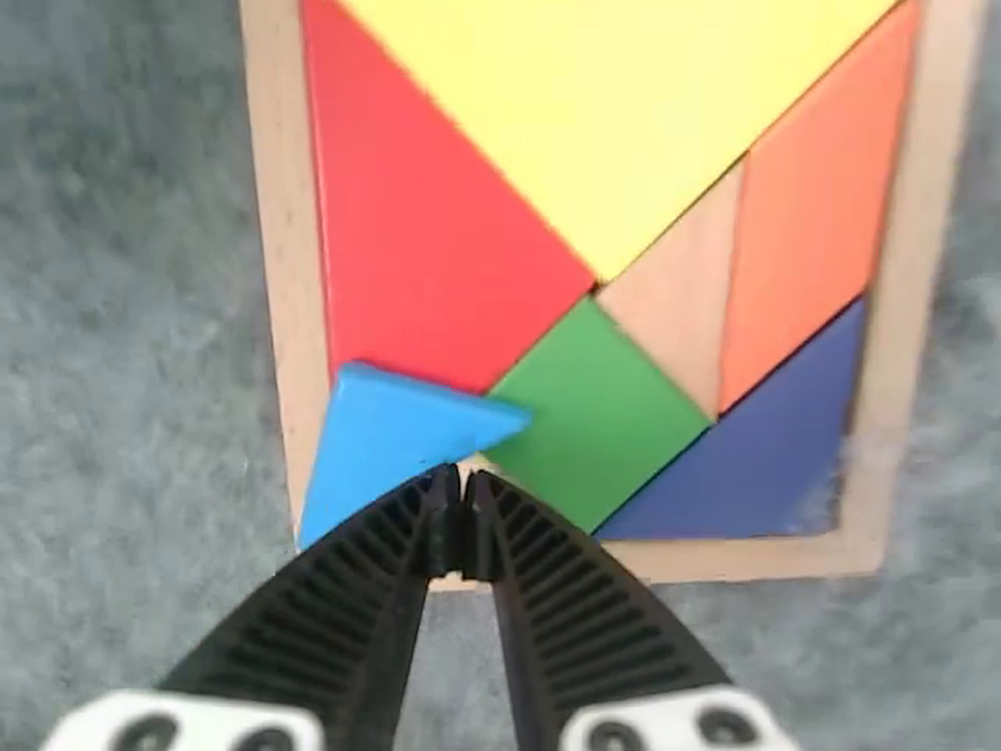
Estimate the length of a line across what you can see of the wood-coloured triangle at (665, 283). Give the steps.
Real span: about 2.2 cm
Endpoints: (615, 279), (727, 290)
Span in the image = sqrt((727 - 615)^2 + (290 - 279)^2) = 113 px
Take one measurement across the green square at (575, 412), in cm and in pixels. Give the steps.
Real span: about 3.6 cm
Endpoints: (522, 358), (643, 483)
Span in the image = sqrt((643 - 522)^2 + (483 - 358)^2) = 174 px
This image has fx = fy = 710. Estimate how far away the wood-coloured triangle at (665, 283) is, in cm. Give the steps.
Depth = focal length * real span / span in the image = 710 * 2.2 / 113 = 13.8 cm
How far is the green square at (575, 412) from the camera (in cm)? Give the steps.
Depth = focal length * real span / span in the image = 710 * 3.6 / 174 = 14.7 cm
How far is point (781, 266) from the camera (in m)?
0.13
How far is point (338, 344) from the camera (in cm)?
13.5
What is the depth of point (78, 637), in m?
0.16
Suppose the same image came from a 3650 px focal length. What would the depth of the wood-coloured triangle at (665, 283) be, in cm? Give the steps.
Depth = focal length * real span / span in the image = 3650 * 2.2 / 113 = 71.1 cm
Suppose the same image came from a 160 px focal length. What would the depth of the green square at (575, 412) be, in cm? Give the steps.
Depth = focal length * real span / span in the image = 160 * 3.6 / 174 = 3.3 cm
